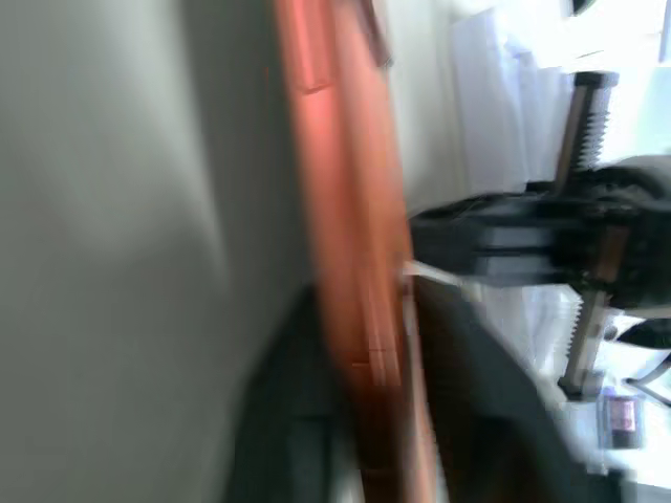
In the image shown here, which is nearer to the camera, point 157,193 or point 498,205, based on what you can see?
point 157,193

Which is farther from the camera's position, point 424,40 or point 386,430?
point 424,40

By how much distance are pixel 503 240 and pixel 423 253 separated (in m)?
0.029

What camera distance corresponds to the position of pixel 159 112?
87mm

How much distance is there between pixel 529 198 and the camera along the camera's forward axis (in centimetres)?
14.5

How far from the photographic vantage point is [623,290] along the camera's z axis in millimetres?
138

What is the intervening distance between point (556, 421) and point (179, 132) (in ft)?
0.296

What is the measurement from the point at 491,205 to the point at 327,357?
3.88 inches

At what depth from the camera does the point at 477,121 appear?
25.3 cm

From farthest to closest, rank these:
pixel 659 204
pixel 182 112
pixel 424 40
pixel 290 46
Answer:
pixel 424 40 > pixel 659 204 > pixel 182 112 > pixel 290 46

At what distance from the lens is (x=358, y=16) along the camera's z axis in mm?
76

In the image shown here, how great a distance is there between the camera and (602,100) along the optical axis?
150 mm

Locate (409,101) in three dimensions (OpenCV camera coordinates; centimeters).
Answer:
(3.4, -6.9, 18.7)

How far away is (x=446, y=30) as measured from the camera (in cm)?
23.1

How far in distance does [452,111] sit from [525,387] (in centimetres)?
20.8

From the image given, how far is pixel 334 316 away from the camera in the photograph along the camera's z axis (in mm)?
66

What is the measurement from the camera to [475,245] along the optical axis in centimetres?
13.6

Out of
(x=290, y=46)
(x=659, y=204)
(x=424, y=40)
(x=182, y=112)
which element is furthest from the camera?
(x=424, y=40)

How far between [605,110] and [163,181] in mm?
157

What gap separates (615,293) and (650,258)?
0.052 ft

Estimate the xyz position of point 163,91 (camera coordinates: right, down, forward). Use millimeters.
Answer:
(-37, -35, 88)

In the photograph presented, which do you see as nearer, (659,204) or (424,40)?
(659,204)

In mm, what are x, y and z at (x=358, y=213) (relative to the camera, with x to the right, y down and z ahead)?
(3, -6, 64)
